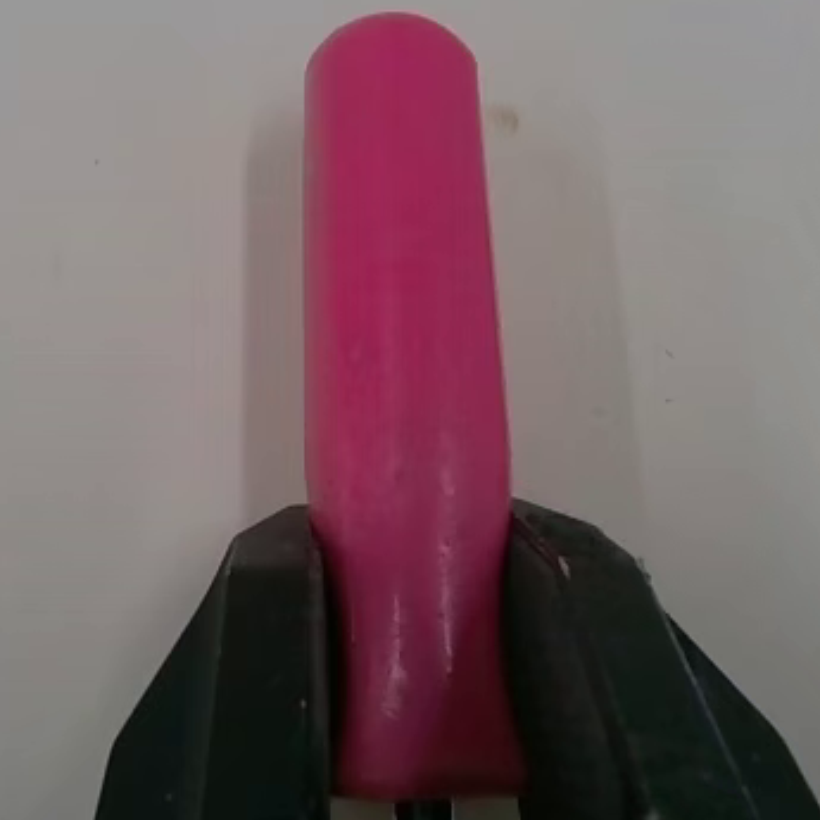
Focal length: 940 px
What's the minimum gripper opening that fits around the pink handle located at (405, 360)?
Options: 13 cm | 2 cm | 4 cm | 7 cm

2 cm

